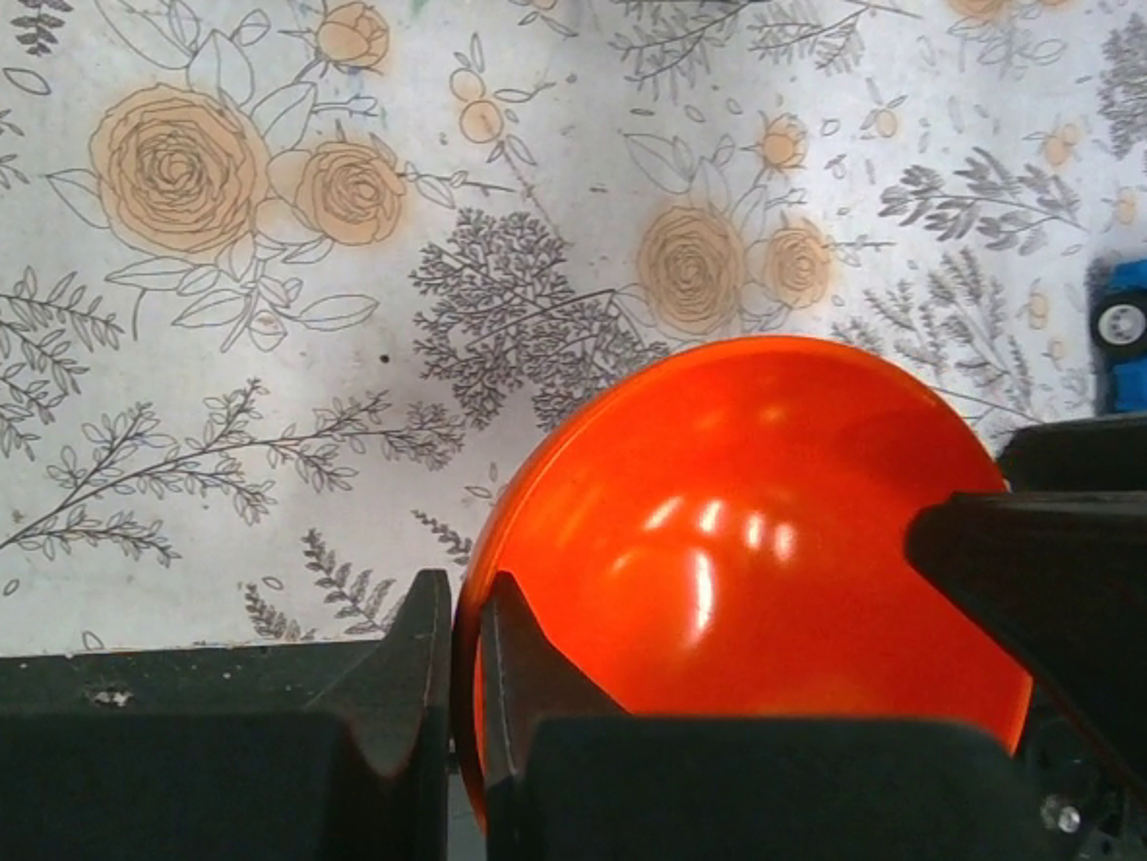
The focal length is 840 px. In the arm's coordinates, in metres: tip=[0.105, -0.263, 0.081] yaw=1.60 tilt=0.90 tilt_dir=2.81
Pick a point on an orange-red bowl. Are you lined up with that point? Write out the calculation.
Orange-red bowl: at (708, 509)
Going straight down, the gripper lands at: (361, 534)
Gap right in the picture ≈ 0.052 m
Gap up in the picture ≈ 0.010 m
Picture right, in the arm's axes = (cos(yaw), sin(yaw)) = (cos(1.60), sin(1.60)) = (-0.029, 1.000)
Picture up, in the arm's axes = (-sin(yaw), cos(yaw)) = (-1.000, -0.029)
Move = gap right · picture right + gap up · picture up = 0.052 · (-0.029, 1.000) + 0.010 · (-1.000, -0.029) = (-0.012, 0.052) m
Goal = tip + move = (0.105, -0.263) + (-0.012, 0.052) = (0.093, -0.211) m
Length of the move = √((-0.012)² + 0.052²) = 0.053 m
Lined up (within 0.02 m)? 0.053 ≥ 0.02, so no
